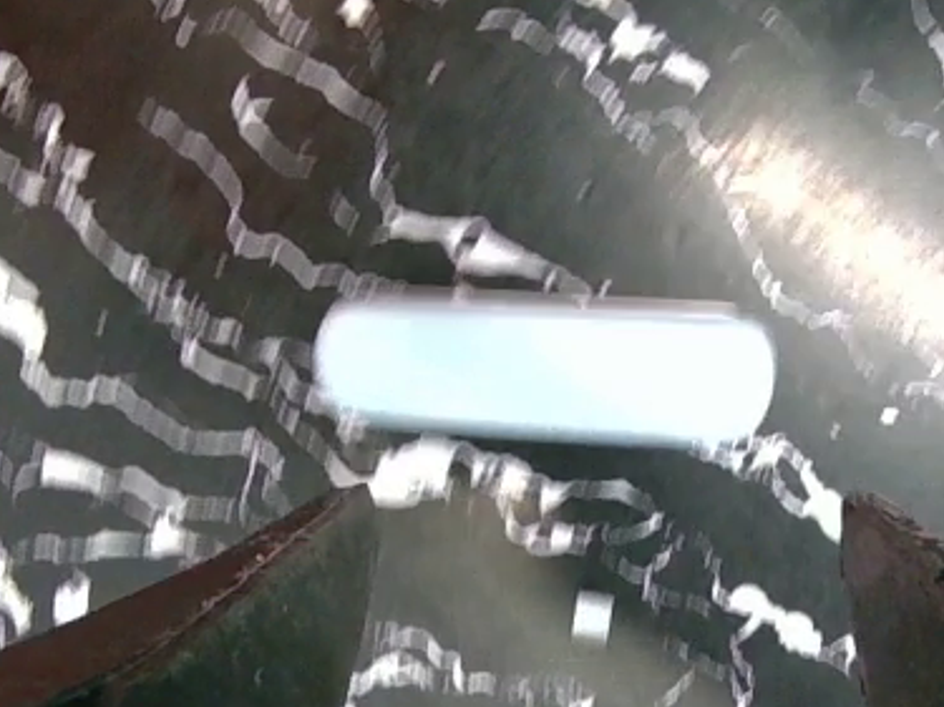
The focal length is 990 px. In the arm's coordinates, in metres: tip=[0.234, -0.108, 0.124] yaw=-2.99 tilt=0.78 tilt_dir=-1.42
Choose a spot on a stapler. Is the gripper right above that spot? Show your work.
Stapler: at (542, 371)
Going straight down, the gripper lands at: (605, 451)
Gap right in the image ≈ -0.014 m
Gap up in the image ≈ 0.017 m
Image right, in the arm's axes = (cos(yaw), sin(yaw)) = (cos(-2.99), sin(-2.99)) = (-0.989, -0.151)
Image up, in the arm's axes = (-sin(yaw), cos(yaw)) = (0.151, -0.989)
Move = gap right × image right + gap up × image up = -0.014 × (-0.989, -0.151) + 0.017 × (0.151, -0.989) = (0.016, -0.015) m
Goal = tip + move = (0.234, -0.108) + (0.016, -0.015) = (0.250, -0.123) m
Length of the move = √(0.016² + (-0.015)²) = 0.022 m
Lined up (within 0.02 m)? 0.022 ≥ 0.02, so no
